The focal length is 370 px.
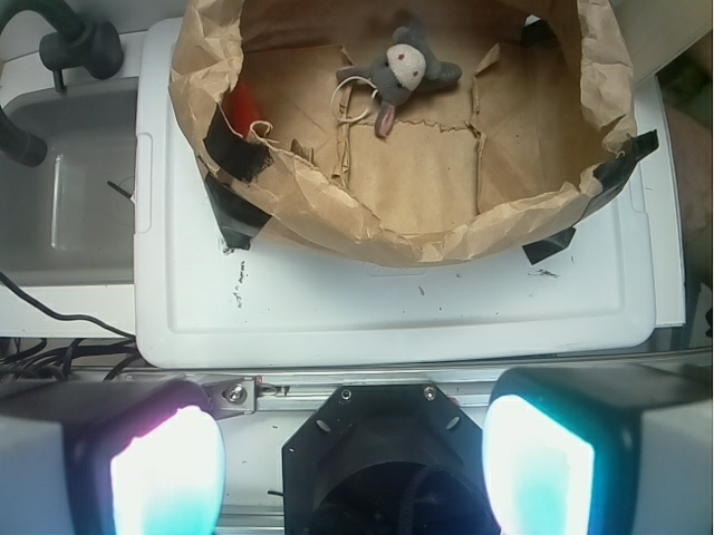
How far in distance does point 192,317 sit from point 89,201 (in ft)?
0.44

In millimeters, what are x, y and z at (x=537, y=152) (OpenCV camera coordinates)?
(156, -95, 282)

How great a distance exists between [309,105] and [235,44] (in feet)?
0.35

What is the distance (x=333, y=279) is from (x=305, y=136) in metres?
0.11

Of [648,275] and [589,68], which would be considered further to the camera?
[648,275]

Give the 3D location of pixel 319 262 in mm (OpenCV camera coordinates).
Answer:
(-15, -8, 280)

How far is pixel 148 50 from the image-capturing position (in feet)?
0.97

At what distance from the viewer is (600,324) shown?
0.887ft

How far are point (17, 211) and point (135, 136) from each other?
0.13m

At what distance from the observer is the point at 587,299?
0.27 meters

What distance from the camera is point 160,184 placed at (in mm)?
287

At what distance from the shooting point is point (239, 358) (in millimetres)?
276

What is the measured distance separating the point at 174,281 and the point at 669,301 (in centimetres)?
39.1

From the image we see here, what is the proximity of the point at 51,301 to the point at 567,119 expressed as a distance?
434 millimetres

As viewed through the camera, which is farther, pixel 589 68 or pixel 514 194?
pixel 514 194

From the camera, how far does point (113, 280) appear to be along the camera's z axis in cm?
28.8

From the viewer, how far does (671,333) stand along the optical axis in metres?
0.27

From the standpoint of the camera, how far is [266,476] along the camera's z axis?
0.884ft

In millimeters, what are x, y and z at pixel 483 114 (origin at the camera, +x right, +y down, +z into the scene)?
(113, -124, 282)

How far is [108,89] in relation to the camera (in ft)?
0.98

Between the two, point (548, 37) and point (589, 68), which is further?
point (548, 37)
